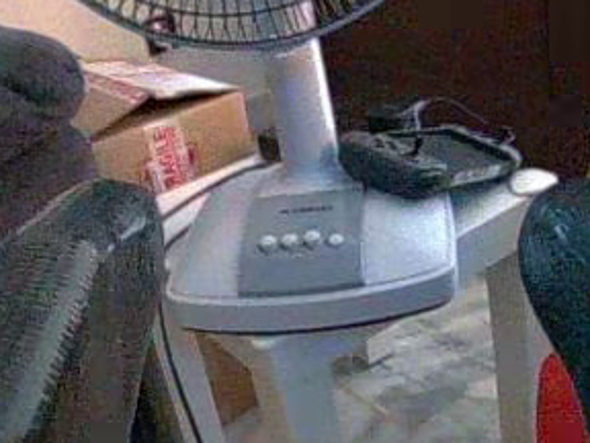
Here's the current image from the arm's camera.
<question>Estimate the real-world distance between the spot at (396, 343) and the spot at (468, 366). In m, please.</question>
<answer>Approximately 0.111 meters.</answer>
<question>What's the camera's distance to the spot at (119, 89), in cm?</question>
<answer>Approximately 99.4 centimeters.</answer>
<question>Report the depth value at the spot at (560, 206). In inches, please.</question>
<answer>Approximately 3.8 inches.</answer>
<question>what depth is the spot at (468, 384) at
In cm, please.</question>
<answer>Approximately 108.3 centimeters.</answer>
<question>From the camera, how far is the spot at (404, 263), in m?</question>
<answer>Approximately 0.666 meters.</answer>
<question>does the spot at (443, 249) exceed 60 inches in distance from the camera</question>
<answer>No.</answer>
